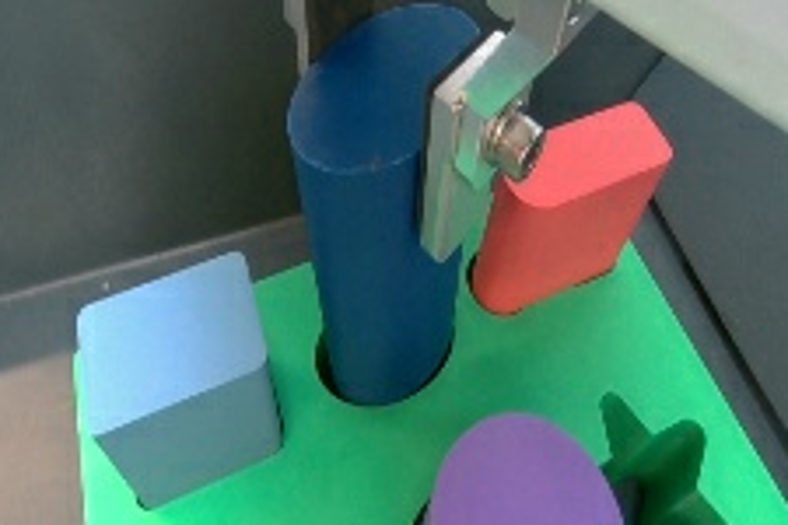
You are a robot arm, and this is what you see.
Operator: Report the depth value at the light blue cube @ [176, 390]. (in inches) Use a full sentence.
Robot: From where the picture was taken, the light blue cube @ [176, 390] is about 5.8in away.
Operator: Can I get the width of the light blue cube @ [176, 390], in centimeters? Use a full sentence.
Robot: The span of the light blue cube @ [176, 390] from edge to edge is 4.8cm.
